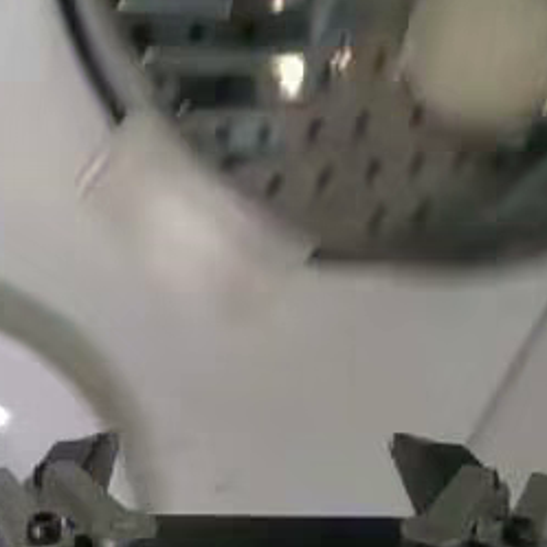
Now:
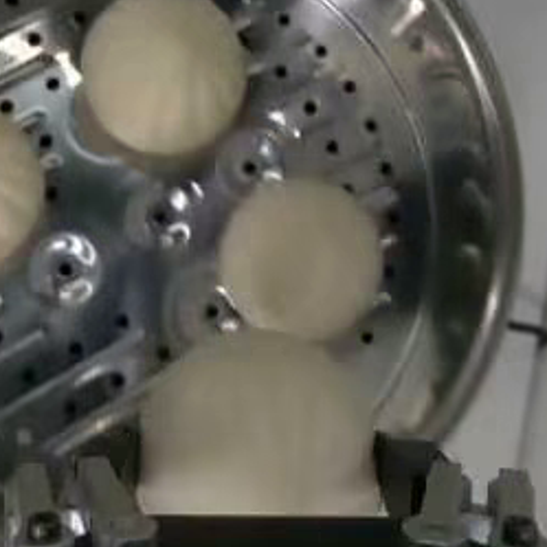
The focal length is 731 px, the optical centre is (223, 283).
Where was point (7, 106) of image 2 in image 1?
out of view
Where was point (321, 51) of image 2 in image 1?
out of view
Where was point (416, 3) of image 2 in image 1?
out of view
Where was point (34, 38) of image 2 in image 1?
out of view
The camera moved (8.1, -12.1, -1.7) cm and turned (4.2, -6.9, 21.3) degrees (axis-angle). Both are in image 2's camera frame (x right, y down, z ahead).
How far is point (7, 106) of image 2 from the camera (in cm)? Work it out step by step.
Same point in image 1: out of view, so can't triangulate
Depth: about 33.8 cm
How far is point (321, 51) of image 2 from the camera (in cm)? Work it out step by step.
Same point in image 1: out of view, so can't triangulate
Depth: about 36.8 cm
